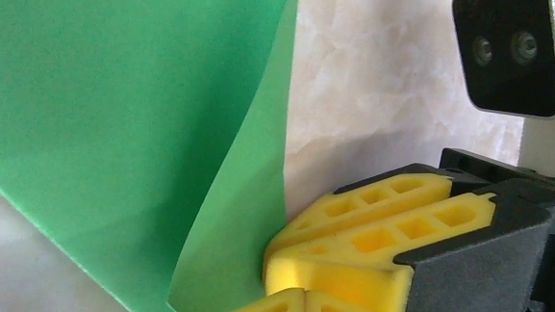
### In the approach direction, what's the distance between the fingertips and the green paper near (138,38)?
1.2 centimetres

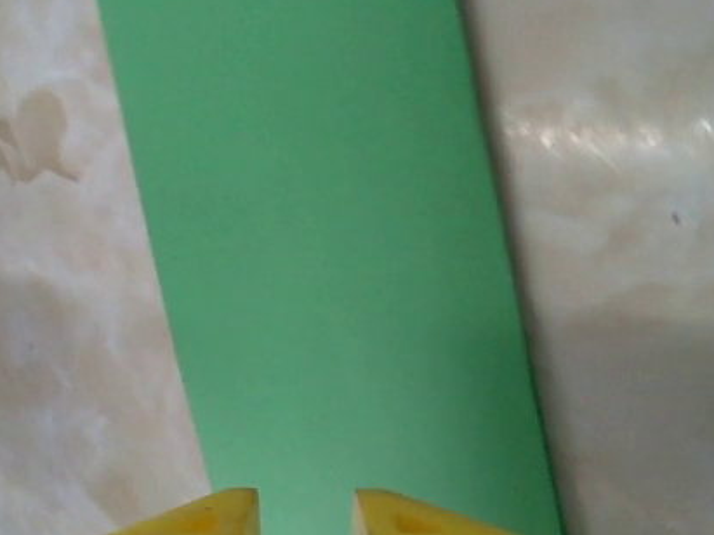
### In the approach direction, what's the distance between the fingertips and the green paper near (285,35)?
8.0 centimetres

